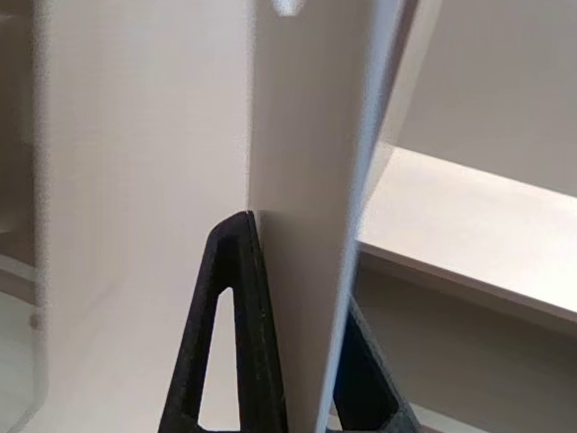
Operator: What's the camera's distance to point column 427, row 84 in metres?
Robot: 1.44
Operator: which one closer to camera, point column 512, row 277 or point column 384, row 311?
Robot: point column 512, row 277
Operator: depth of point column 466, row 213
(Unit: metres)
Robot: 1.28
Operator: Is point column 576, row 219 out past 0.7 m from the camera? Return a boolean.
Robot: True
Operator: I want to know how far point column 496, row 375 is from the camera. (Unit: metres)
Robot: 1.38
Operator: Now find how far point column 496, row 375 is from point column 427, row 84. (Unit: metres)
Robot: 0.63
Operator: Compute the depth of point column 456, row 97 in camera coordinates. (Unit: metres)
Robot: 1.43
